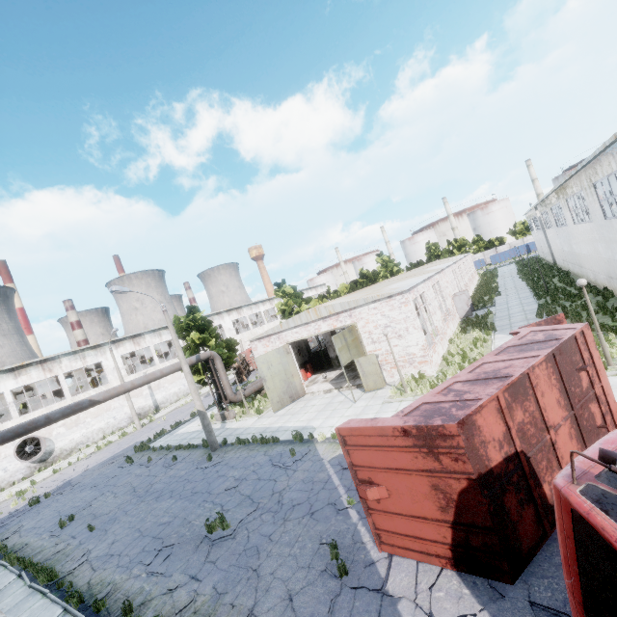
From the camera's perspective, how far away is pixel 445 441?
18.6 ft

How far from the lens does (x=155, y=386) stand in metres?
38.4

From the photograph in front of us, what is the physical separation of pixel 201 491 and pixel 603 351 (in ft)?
56.1

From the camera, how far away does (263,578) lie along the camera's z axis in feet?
25.2

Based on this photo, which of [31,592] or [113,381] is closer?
[31,592]

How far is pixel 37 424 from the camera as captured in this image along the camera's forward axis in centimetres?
1430

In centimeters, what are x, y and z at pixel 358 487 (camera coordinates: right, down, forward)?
(114, 409, 705)

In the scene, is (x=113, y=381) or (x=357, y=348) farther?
(x=113, y=381)

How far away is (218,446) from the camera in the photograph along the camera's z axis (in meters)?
17.8

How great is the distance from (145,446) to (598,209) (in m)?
32.8

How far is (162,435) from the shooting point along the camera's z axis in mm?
25094

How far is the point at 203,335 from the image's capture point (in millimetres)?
24219

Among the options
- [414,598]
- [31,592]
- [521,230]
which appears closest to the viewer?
[414,598]

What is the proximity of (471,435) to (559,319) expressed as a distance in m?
6.49

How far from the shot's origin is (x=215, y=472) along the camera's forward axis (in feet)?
48.4

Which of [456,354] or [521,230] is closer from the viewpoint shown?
[456,354]

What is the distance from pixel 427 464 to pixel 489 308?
2438cm

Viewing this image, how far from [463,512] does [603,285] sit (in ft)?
79.1

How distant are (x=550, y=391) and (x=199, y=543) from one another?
11.0m

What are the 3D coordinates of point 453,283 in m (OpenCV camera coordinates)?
(14.82, -2.51, 31.52)

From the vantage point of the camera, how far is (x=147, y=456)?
2122 centimetres

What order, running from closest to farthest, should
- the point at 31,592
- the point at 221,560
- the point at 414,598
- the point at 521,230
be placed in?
1. the point at 414,598
2. the point at 221,560
3. the point at 31,592
4. the point at 521,230

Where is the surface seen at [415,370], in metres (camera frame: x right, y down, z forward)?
(6.10, 3.56, 17.66)
